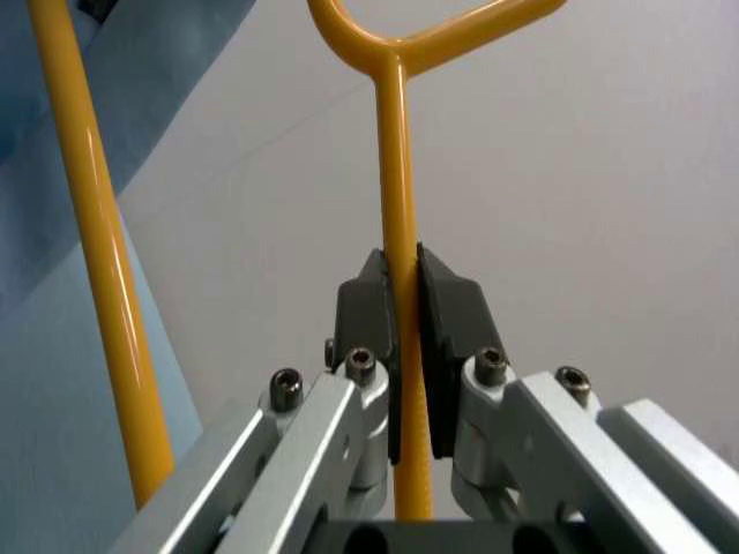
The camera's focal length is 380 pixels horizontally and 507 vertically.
<question>Tell me the distance from the viewpoint to pixel (544, 50).</question>
<answer>25.8 inches</answer>
<question>How far are pixel (643, 102) and pixel (416, 118) from each other?</question>
<answer>16.1 inches</answer>
<question>What distance is there between pixel (256, 103) and pixel (575, 122)?</question>
<answer>21.6 inches</answer>
<question>Let me know the depth of pixel (579, 346).</question>
<answer>23.9 inches</answer>
<question>Report the point-to-point distance between pixel (177, 226) and pixel (579, 346).</question>
<answer>26.0 inches</answer>
<question>Say the depth of pixel (643, 102).</question>
<answer>25.8 inches</answer>
